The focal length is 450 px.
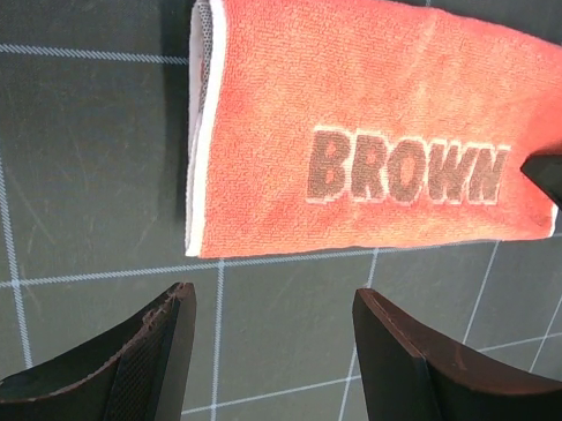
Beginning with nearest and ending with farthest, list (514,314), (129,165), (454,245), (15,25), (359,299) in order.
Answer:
(359,299)
(15,25)
(129,165)
(454,245)
(514,314)

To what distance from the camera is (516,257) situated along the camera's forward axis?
1.163 ft

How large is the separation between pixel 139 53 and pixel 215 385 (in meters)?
0.205

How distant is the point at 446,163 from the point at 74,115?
0.200 m

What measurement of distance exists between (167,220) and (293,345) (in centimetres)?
12.8

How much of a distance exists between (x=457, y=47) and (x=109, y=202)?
7.72 inches

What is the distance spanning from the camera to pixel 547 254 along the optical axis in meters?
0.367

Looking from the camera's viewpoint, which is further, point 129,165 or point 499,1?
point 499,1

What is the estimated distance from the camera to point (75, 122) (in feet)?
0.672

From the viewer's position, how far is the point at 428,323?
0.346 meters

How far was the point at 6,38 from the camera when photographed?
0.184 metres

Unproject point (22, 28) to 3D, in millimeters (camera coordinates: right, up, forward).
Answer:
(-104, 73, 185)

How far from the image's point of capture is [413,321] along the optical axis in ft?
0.351

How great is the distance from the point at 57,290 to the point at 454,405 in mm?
217

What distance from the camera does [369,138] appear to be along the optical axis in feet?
0.794

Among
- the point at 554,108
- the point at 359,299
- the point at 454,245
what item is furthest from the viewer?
the point at 454,245

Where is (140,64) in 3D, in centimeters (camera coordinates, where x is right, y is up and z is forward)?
(-6.3, 6.5, 20.6)

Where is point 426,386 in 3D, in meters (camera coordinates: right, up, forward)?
(0.025, -0.030, 0.075)

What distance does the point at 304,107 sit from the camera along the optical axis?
0.220 m

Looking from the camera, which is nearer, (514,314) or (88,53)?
(88,53)

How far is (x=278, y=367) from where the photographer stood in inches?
12.04

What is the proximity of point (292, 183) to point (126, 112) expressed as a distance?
0.085 metres

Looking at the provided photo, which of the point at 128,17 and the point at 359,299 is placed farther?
the point at 128,17
